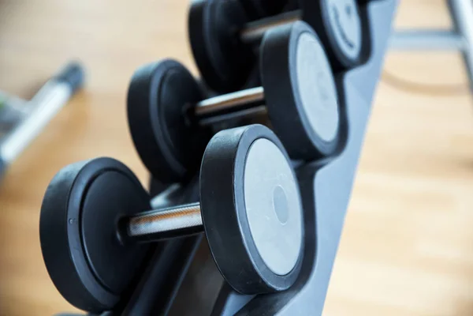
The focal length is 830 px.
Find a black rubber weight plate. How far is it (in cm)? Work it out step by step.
Location: (233, 212)
Edge pixels: (222, 131), (249, 292)
Apparent size = sqrt((249 - 222)^2 + (292 - 131)^2) = 163 px
Physical size ≈ 14.2 cm
Distance from the camera = focal length * physical size / apparent size = 830 * 14.2 / 163 = 72.3 cm
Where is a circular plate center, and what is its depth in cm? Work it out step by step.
Location: (272, 206)
Edge pixels: (261, 138), (284, 274)
Apparent size = sqrt((284 - 261)^2 + (274 - 138)^2) = 138 px
Physical size ≈ 12.7 cm
Distance from the camera = focal length * physical size / apparent size = 830 * 12.7 / 138 = 76.4 cm
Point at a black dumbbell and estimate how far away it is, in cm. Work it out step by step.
Location: (226, 215)
Edge pixels: (42, 241), (299, 201)
Apparent size = sqrt((299 - 42)^2 + (241 - 201)^2) = 260 px
Physical size ≈ 24.0 cm
Distance from the camera = focal length * physical size / apparent size = 830 * 24.0 / 260 = 76.6 cm
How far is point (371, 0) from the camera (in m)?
1.062
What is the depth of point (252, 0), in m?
1.056
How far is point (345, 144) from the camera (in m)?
0.915
